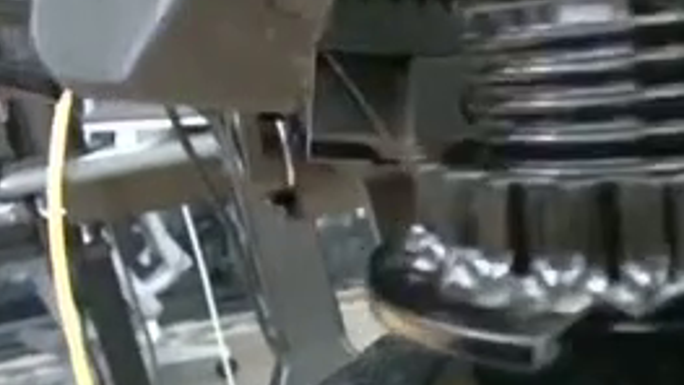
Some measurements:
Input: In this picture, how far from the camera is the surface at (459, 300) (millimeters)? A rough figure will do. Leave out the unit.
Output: 71
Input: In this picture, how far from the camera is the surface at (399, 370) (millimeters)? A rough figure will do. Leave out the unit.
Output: 81
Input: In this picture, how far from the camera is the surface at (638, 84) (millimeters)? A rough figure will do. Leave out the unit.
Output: 64
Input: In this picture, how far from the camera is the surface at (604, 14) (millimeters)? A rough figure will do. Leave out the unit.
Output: 66
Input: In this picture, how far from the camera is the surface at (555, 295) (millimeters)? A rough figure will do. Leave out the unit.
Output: 66
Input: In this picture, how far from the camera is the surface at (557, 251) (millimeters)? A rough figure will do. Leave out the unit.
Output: 66
